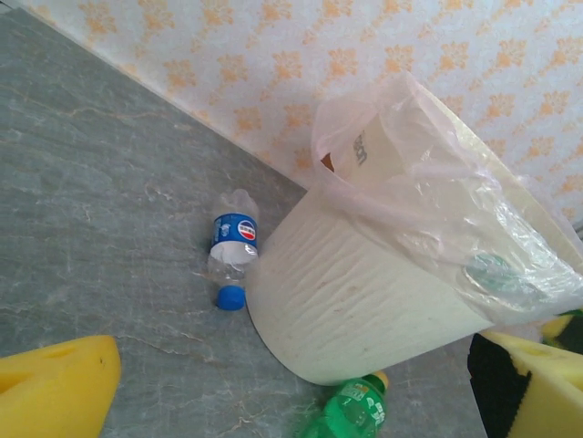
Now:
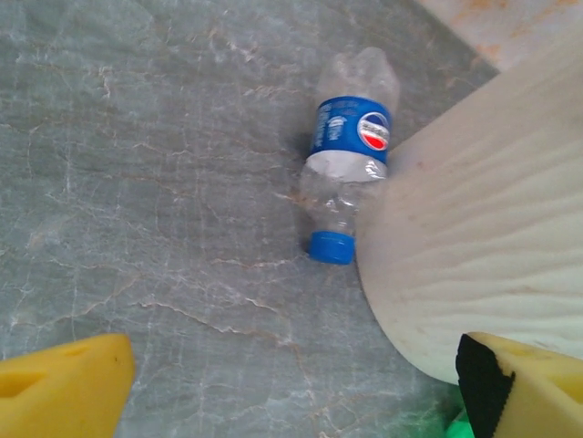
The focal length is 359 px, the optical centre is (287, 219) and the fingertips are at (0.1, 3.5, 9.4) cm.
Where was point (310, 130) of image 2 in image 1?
[209, 236]
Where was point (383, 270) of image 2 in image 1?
[263, 309]
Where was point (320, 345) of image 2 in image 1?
[232, 362]
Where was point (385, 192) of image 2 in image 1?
[259, 263]
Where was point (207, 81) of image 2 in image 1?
[145, 211]
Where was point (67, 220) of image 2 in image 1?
[69, 288]
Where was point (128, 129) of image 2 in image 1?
[102, 237]
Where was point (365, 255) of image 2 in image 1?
[253, 304]
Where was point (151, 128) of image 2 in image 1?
[115, 237]
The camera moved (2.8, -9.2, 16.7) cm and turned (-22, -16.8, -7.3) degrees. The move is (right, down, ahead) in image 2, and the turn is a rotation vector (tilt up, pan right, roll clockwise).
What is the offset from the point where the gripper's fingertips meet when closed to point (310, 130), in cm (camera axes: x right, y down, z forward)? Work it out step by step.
In image 1: (209, 236)
Lens distortion: small
With the camera's turn undone = (209, 236) rotated by (22, 16.8, 7.3) degrees = (323, 90)
Disparity in y = 90 - 130 = -40 px
Pixels from centre = 90 - 219 = -129 px
Depth = (focal length * move down - pixels from centre * move ahead) / disparity = (359 * (-9.2) - (-129) * 16.7) / (-40) = (-3302.8 - (-2154.3)) / (-40) = -1148.5 / (-40) = 28.7 cm
Right of the camera = (x - centre x) * depth / focal length = (310 - 287) * 28.7 / 359 = 1.8 cm
Down from the camera = (y - centre y) * depth / focal length = (130 - 219) * 28.7 / 359 = -7.1 cm
Offset = (right, down, depth) - fingertips = (1.8, -7.1, 28.7) - (0.1, 3.5, 9.4) = (1.7, -10.6, 19.3) cm
Between the fingers? no
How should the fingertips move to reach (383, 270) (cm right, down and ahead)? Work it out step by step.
In image 1: (263, 309)
Lens distortion: small
With the camera's turn undone = (263, 309) rotated by (22, 16.8, 7.3) degrees = (368, 172)
Disparity in y = 172 - 270 = -98 px
Pixels from centre = 172 - 219 = -47 px
Depth = (focal length * move down - pixels from centre * move ahead) / disparity = (359 * (-9.2) - (-47) * 16.7) / (-98) = (-3302.8 - (-784.9)) / (-98) = -2517.9 / (-98) = 25.7 cm
Right of the camera = (x - centre x) * depth / focal length = (383 - 287) * 25.7 / 359 = 6.9 cm
Down from the camera = (y - centre y) * depth / focal length = (270 - 219) * 25.7 / 359 = 3.7 cm
Offset = (right, down, depth) - fingertips = (6.9, 3.7, 25.7) - (0.1, 3.5, 9.4) = (6.8, 0.2, 16.3) cm
Between the fingers? no
